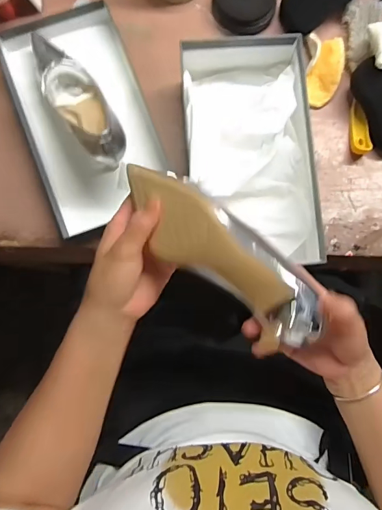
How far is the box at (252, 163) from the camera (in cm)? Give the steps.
Endpoints: (277, 35), (302, 264)
True size: about 31.2 cm
Size in the image = sqrt((302 - 277)^2 + (264 - 35)^2) = 230 px
Focal length: about 390 px
Depth = focal length * true size / size in the image = 390 * 31.2 / 230 = 52.9 cm
